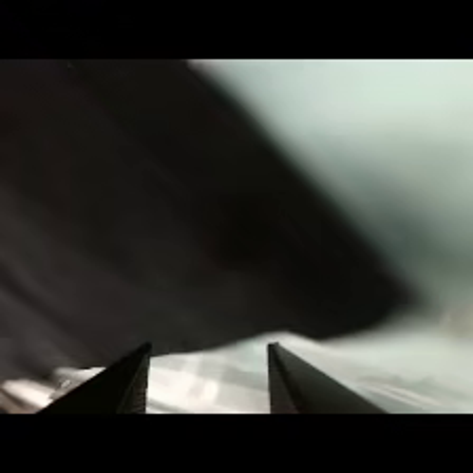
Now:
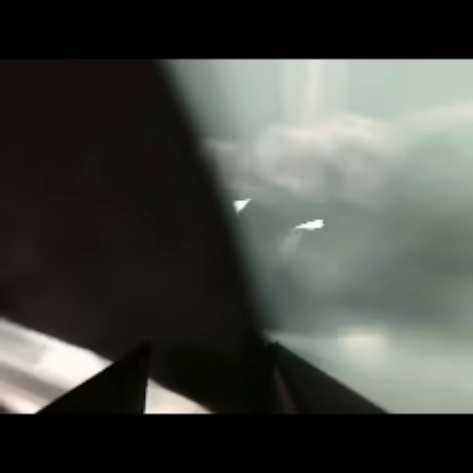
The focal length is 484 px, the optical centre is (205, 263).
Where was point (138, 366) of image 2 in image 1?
on the gripper
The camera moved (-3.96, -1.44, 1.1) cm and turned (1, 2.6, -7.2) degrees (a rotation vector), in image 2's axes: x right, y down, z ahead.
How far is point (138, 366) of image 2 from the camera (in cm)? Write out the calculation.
Same point in image 1: it moves with the camera, so can't triangulate
Depth ≈ 16.8 cm
